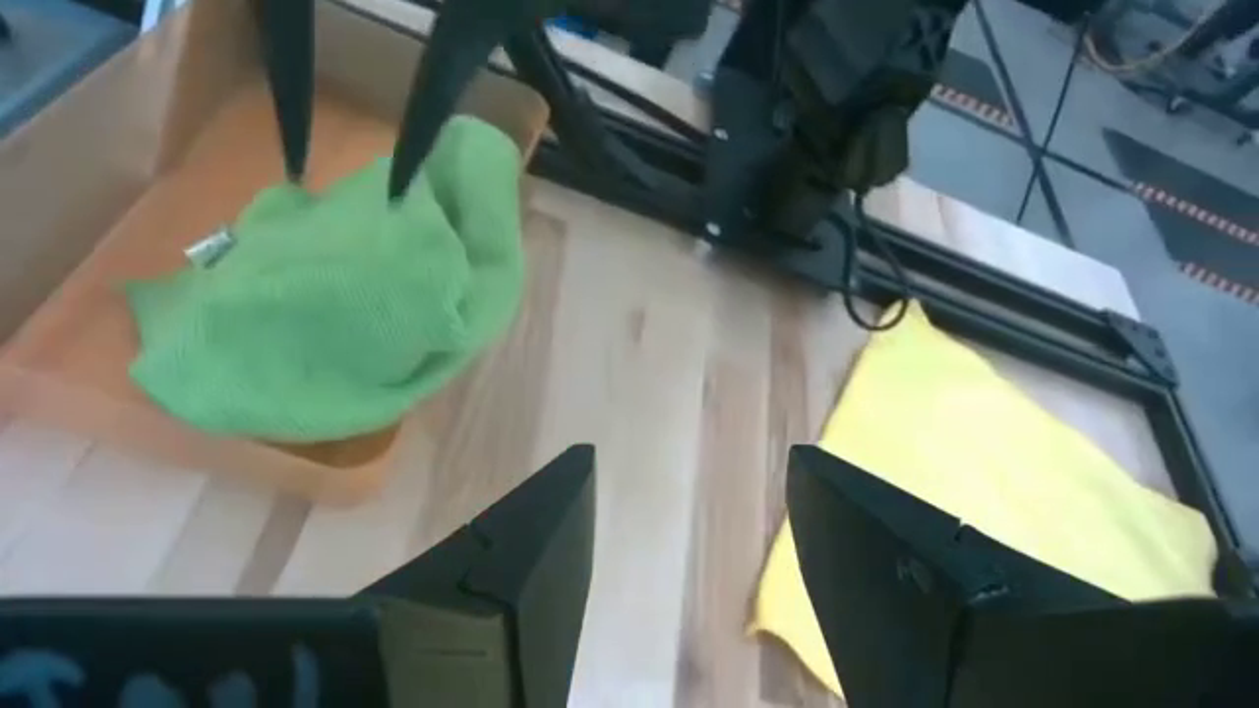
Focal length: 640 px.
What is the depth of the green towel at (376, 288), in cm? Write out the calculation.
True size ≈ 15.9 cm
Edge pixels: (135, 380), (519, 234)
Size in pixels = √((519 - 135)² + (380 - 234)²) = 411 px
Depth = focal length × true size / size in pixels = 640 × 15.9 / 411 = 24.8 cm
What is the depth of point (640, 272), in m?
0.421
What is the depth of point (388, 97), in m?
0.396
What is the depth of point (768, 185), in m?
0.449
